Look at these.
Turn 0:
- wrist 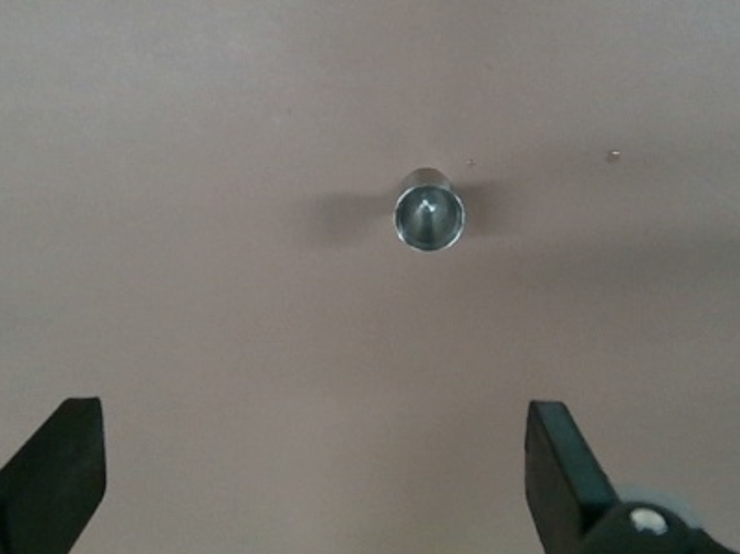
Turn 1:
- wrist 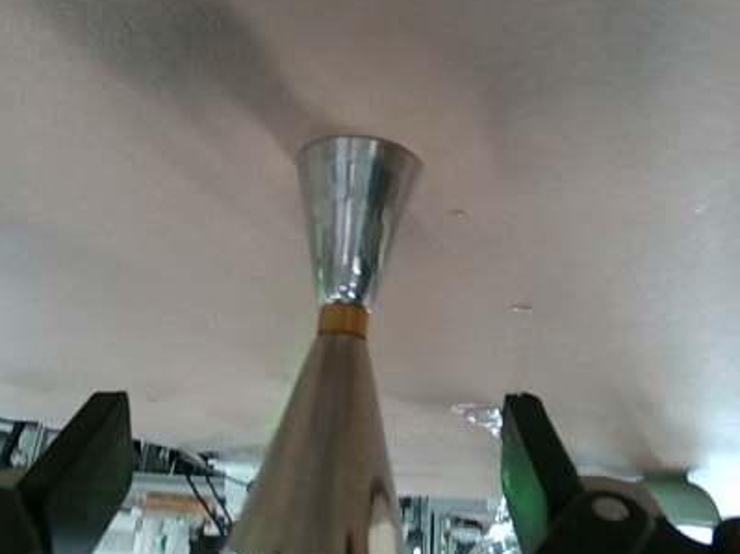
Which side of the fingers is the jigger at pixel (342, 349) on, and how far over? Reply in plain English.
Looks like 0.5 cm right.
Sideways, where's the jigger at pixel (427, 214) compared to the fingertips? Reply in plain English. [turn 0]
5.9 cm right.
